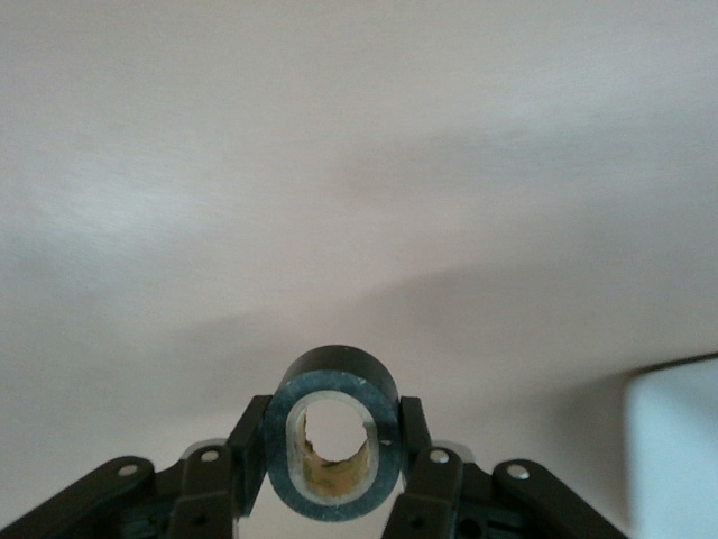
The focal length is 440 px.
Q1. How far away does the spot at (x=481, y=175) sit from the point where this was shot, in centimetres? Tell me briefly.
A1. Looking through the camera, the spot at (x=481, y=175) is about 24.4 centimetres away.

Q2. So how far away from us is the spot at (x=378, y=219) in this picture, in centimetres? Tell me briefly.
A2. Along the camera's viewing axis, the spot at (x=378, y=219) is 24.5 centimetres out.

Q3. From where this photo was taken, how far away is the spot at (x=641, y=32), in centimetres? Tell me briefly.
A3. Seen from the camera, the spot at (x=641, y=32) lies at a depth of 23.3 centimetres.

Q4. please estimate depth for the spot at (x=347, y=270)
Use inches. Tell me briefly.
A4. The estimated depth of the spot at (x=347, y=270) from the camera is 9.8 inches.

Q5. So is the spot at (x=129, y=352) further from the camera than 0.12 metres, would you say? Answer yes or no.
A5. yes

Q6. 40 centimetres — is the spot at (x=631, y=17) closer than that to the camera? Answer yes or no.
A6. yes

